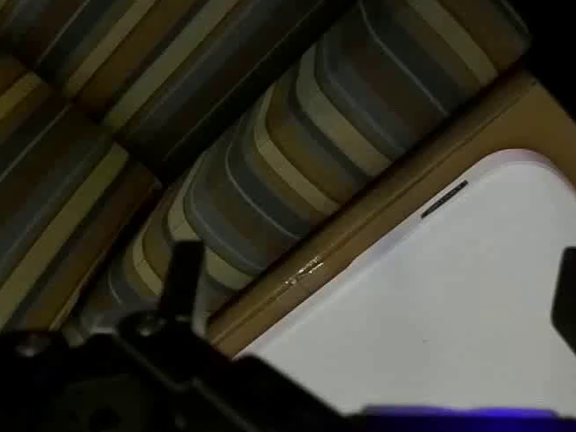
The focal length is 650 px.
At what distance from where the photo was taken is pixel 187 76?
85.0 centimetres

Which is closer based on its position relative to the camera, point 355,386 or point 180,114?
point 355,386

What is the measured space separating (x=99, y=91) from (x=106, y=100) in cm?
1.5

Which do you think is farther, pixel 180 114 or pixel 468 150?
pixel 180 114

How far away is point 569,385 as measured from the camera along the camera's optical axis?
0.724 metres

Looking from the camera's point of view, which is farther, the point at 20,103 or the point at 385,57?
the point at 20,103

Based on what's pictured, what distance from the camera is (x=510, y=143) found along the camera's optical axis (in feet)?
2.096

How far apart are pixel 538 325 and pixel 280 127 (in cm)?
34.2

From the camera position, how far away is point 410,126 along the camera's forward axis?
2.203ft

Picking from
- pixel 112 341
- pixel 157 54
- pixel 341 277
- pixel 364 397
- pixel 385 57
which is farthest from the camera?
pixel 157 54

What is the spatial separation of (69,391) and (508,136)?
23.54 inches

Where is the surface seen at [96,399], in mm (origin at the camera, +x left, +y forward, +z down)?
(32, 110, 31)

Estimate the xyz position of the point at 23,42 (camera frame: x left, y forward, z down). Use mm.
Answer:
(345, 829, -226)

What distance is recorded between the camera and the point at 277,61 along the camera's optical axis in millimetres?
836

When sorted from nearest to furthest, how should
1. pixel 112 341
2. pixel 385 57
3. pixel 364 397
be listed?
pixel 112 341, pixel 385 57, pixel 364 397

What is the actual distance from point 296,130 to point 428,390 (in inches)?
12.82

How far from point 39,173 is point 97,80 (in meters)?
0.159

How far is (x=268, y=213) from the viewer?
0.715 meters

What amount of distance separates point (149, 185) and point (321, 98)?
1.064 feet

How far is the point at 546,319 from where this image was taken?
0.689 m

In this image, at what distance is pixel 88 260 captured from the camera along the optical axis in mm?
794

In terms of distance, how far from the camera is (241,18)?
0.808 meters

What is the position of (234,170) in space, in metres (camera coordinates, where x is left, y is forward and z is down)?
(0.060, 0.724, -0.051)
